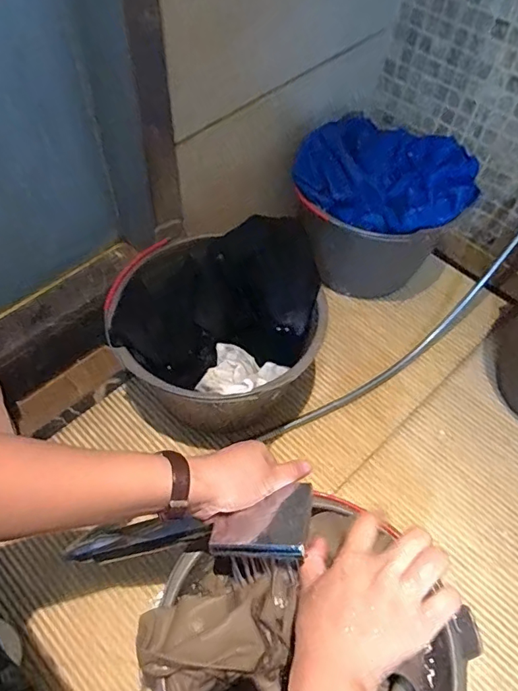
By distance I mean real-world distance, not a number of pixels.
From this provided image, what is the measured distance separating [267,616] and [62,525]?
0.188m

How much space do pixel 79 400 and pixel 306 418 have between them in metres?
0.347

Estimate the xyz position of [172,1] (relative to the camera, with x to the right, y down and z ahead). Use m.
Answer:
(-0.087, -0.337, 0.528)

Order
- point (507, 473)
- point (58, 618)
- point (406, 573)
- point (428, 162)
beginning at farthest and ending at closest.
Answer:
point (428, 162) → point (507, 473) → point (58, 618) → point (406, 573)

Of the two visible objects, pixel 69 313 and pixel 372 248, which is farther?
pixel 372 248

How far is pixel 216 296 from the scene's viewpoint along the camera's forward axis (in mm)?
606

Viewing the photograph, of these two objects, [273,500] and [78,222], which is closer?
[273,500]

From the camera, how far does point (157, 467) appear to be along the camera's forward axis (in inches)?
14.46

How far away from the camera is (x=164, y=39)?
21.86 inches

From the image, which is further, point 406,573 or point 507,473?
point 507,473

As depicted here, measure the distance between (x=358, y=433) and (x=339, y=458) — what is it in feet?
0.166

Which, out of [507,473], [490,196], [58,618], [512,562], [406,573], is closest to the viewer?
[406,573]

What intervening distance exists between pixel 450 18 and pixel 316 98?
218 mm

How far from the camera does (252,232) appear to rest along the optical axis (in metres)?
0.607

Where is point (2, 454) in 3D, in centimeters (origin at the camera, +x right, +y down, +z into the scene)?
(-17.1, 7.4, 31.4)

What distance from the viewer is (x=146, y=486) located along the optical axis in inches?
14.03

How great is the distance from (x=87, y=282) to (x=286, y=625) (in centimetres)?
54.2

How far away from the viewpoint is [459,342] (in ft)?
2.677

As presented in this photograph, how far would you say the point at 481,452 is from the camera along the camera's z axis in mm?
713

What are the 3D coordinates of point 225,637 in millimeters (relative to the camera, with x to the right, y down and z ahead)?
(-28, 238, 370)

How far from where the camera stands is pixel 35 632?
20.75 inches

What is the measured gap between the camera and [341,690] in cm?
29.3

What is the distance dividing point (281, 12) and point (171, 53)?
0.575ft
